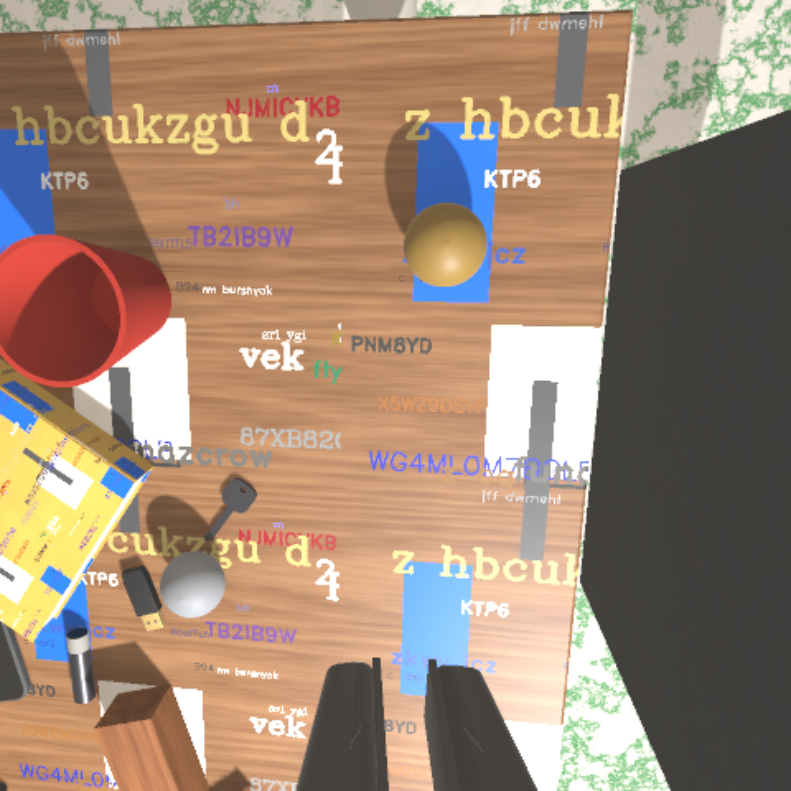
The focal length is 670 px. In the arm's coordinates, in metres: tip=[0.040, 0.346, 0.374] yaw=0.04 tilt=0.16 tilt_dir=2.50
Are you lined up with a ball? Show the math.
Ball: pixel (445, 244)
Going straight down, the gripper lands at: (423, 355)
Offset right in the image ≈ 0.008 m
Offset up in the image ≈ 0.062 m
Image right, in the arm's axes = (cos(yaw), sin(yaw)) = (cos(0.04), sin(0.04)) = (0.999, 0.040)
Image up, in the arm's axes = (-sin(yaw), cos(yaw)) = (-0.040, 0.999)
Move = offset right × image right + offset up × image up = 0.008 × (0.999, 0.040) + 0.062 × (-0.040, 0.999) = (0.006, 0.062) m
New position = tip + move = (0.040, 0.346) + (0.006, 0.062) = (0.046, 0.408) m
Distance to move = √(0.006² + 0.062²) = 0.062 m
Lined up (within 0.02 m)? 0.062 ≥ 0.02, so no
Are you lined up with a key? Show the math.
Key: pixel (233, 503)
Going straight down, the gripper lands at: (423, 355)
Offset right in the image ≈ -0.113 m
Offset up in the image ≈ -0.099 m
Image right, in the arm's axes = (cos(yaw), sin(yaw)) = (cos(0.04), sin(0.04)) = (0.999, 0.040)
Image up, in the arm's axes = (-sin(yaw), cos(yaw)) = (-0.040, 0.999)
Move = offset right × image right + offset up × image up = -0.113 × (0.999, 0.040) + (-0.099) × (-0.040, 0.999) = (-0.109, -0.103) m
New position = tip + move = (0.040, 0.346) + (-0.109, -0.103) = (-0.069, 0.243) m
Distance to move = √((-0.109)² + (-0.103)²) = 0.150 m
Lined up (within 0.02 m)? 0.150 ≥ 0.02, so no
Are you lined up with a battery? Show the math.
Battery: pixel (81, 664)
Going straight down, the gripper lands at: (423, 355)
Offset right in the image ≈ -0.217 m
Offset up in the image ≈ -0.219 m
Image right, in the arm's axes = (cos(yaw), sin(yaw)) = (cos(0.04), sin(0.04)) = (0.999, 0.040)
Image up, in the arm's axes = (-sin(yaw), cos(yaw)) = (-0.040, 0.999)
Move = offset right × image right + offset up × image up = -0.217 × (0.999, 0.040) + (-0.219) × (-0.040, 0.999) = (-0.208, -0.227) m
New position = tip + move = (0.040, 0.346) + (-0.208, -0.227) = (-0.168, 0.119) m
Distance to move = √((-0.208)² + (-0.227)²) = 0.308 m
Lined up (within 0.02 m)? 0.308 ≥ 0.02, so no
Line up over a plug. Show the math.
Plug: pixel (144, 597)
Going straight down, the gripper lands at: (423, 355)
Offset right in the image ≈ -0.173 m
Offset up in the image ≈ -0.167 m
Image right, in the arm's axes = (cos(yaw), sin(yaw)) = (cos(0.04), sin(0.04)) = (0.999, 0.040)
Image up, in the arm's axes = (-sin(yaw), cos(yaw)) = (-0.040, 0.999)
Move = offset right × image right + offset up × image up = -0.173 × (0.999, 0.040) + (-0.167) × (-0.040, 0.999) = (-0.166, -0.174) m
New position = tip + move = (0.040, 0.346) + (-0.166, -0.174) = (-0.126, 0.172) m
Distance to move = √((-0.166)² + (-0.174)²) = 0.240 m
Lined up before the move (within 0.02 m)? 0.240 ≥ 0.02, so no
